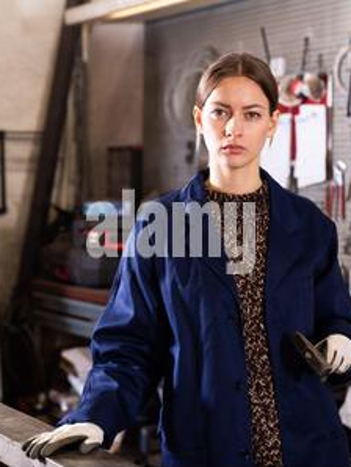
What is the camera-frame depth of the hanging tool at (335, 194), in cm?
468.0
